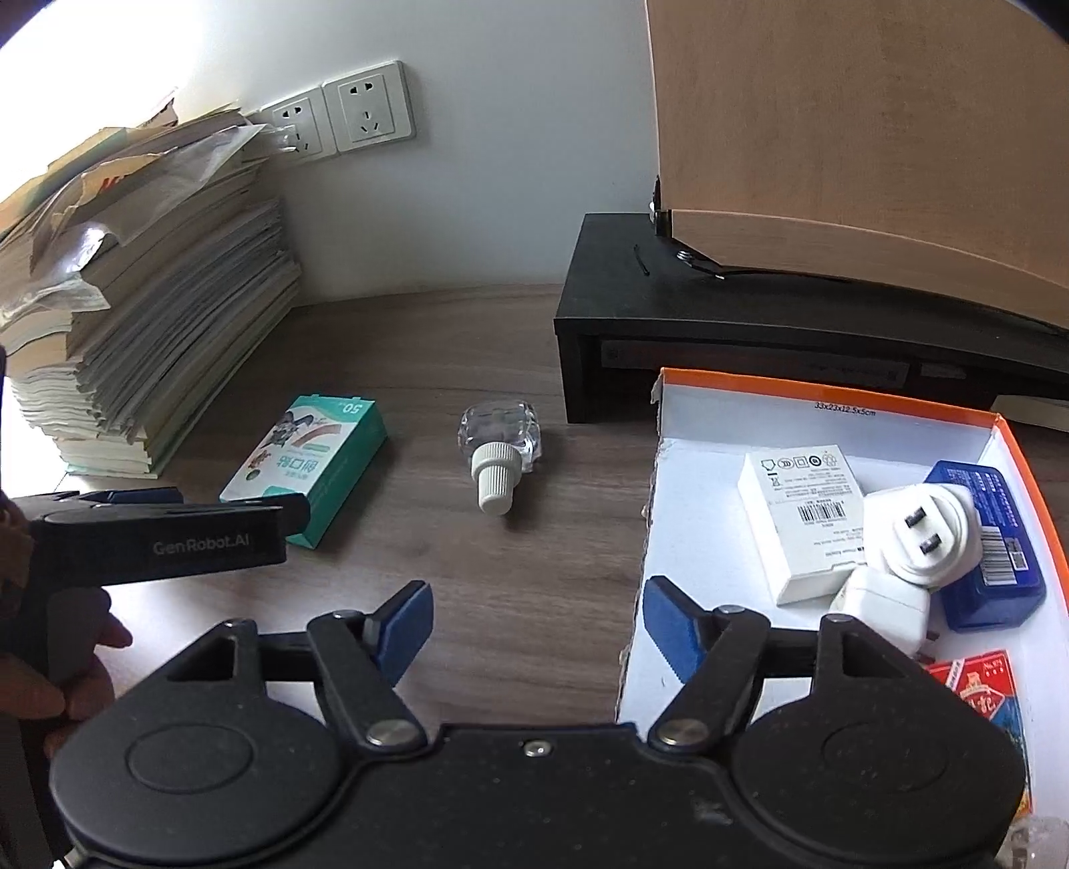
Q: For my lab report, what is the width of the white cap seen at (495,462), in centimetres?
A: about 2.5 cm
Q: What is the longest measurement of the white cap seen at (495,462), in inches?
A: about 1.6 in
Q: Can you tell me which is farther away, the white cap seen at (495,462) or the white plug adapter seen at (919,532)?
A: the white cap
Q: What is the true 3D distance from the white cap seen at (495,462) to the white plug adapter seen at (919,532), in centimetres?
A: about 20.7 cm
